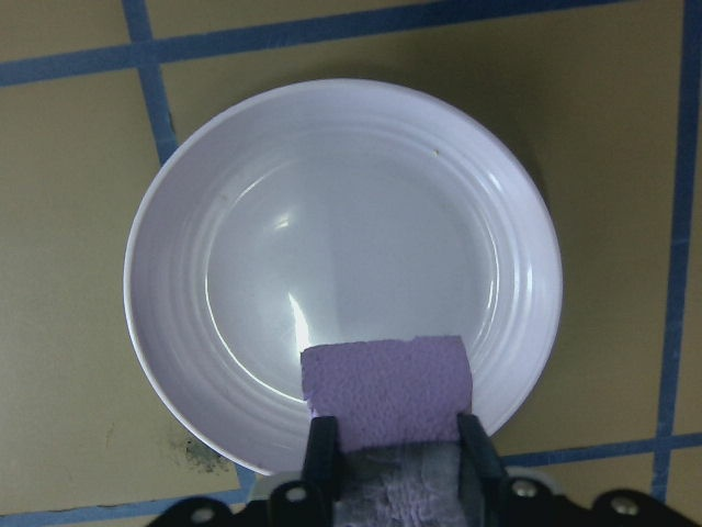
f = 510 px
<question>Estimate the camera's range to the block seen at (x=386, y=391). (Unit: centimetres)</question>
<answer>Roughly 16.3 cm from the viewpoint.</answer>
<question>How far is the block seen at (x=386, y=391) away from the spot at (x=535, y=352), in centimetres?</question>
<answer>It comes to 11.1 cm.</answer>
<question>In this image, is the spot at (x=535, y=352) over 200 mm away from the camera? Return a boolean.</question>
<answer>true</answer>
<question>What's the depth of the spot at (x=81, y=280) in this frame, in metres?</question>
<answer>About 0.248 m from the camera.</answer>
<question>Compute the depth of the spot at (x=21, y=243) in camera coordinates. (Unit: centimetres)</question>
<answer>Somewhere near 24.1 cm.</answer>
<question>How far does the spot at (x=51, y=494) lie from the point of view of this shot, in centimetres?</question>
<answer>It's roughly 28.9 cm from the lens.</answer>
